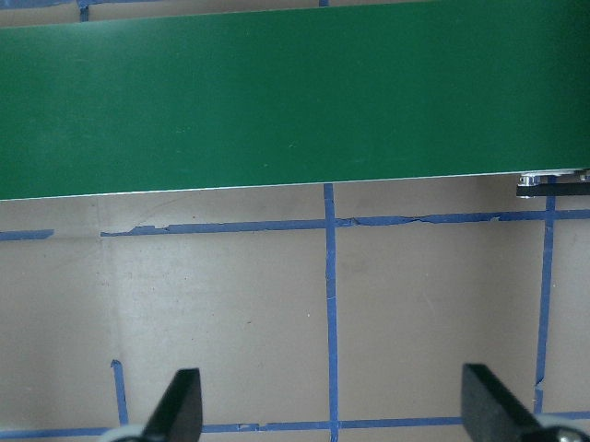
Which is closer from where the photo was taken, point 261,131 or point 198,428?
point 198,428

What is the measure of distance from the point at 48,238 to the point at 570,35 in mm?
547

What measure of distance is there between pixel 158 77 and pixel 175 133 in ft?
0.166

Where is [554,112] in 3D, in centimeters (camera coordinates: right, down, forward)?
(22.7, -9.5, 37.6)

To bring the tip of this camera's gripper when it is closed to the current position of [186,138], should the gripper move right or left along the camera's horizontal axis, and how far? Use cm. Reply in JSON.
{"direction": "left", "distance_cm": 11.0}

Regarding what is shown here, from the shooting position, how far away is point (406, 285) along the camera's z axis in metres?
0.473

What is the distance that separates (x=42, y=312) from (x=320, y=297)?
0.311 metres

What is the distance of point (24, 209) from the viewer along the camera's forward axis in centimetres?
46.1

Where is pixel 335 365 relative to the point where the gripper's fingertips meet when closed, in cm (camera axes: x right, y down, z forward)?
(3.2, 10.6, 32.7)

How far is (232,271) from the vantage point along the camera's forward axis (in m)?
0.471

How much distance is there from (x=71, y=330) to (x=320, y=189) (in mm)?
321

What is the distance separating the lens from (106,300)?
18.77 inches

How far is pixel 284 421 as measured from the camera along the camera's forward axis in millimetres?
499

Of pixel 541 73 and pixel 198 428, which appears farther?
pixel 541 73

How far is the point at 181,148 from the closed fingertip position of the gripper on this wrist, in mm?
277

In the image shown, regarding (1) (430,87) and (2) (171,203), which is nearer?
(1) (430,87)

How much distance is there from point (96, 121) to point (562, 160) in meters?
0.415

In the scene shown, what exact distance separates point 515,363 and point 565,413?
0.091m

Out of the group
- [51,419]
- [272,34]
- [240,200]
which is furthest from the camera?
[51,419]

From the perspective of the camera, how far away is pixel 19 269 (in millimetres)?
471

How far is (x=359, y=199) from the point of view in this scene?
0.459m

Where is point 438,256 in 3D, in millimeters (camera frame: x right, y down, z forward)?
(154, 39, 468)

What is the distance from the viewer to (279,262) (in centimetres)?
47.0

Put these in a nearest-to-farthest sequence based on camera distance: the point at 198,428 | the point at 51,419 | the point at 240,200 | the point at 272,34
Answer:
the point at 198,428, the point at 272,34, the point at 240,200, the point at 51,419

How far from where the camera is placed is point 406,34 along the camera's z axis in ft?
1.209

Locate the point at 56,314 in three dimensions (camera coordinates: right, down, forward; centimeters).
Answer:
(-26.9, 10.5, 47.9)

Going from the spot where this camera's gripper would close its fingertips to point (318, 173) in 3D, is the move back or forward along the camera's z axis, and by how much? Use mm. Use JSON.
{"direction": "forward", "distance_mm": 221}
